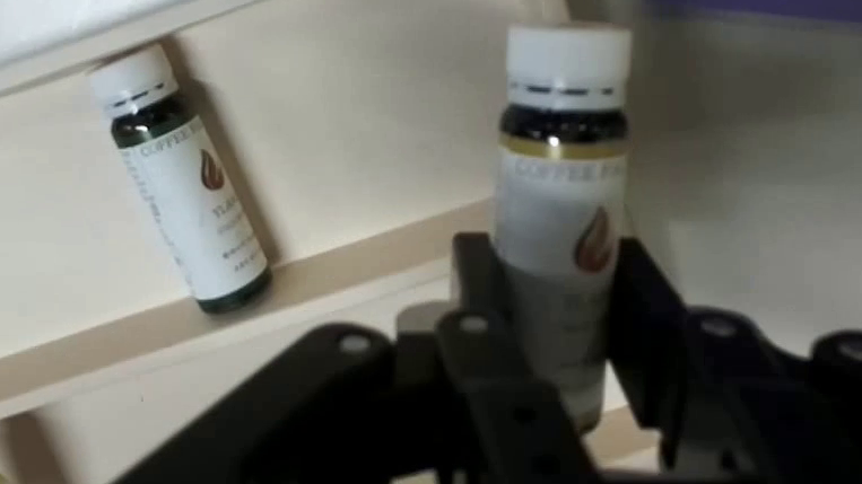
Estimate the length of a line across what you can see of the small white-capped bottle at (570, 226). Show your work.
Actual size ≈ 2.7 cm
Endpoints: (493, 220), (629, 232)
Size in pixels = √((629 - 493)² + (232 - 220)²) = 137 px
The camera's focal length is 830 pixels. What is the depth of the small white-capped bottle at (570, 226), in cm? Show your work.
Distance = focal length · actual size / size in pixels = 830 · 2.7 / 137 = 16.4 cm
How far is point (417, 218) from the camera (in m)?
0.259
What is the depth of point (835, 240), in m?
0.264
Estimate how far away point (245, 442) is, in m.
0.098
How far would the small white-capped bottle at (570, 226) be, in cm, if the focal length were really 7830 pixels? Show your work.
Distance = focal length · actual size / size in pixels = 7830 · 2.7 / 137 = 154.3 cm
